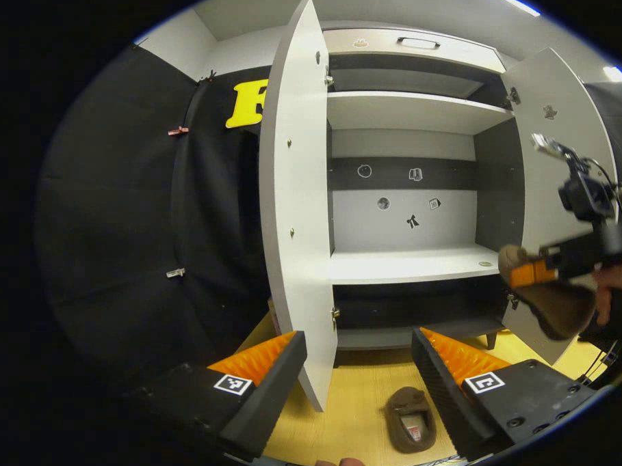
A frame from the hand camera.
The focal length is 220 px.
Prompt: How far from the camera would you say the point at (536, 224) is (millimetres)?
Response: 285 mm.

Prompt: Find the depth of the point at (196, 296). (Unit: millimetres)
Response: 926 mm.

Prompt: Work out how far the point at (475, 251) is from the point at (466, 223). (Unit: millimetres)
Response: 157 mm.

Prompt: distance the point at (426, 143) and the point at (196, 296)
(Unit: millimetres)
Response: 1213 mm.

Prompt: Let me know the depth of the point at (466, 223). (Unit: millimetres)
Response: 615 mm.

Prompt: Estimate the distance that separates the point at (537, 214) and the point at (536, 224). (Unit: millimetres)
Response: 27 mm.

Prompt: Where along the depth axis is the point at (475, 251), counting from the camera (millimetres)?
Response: 509 mm.

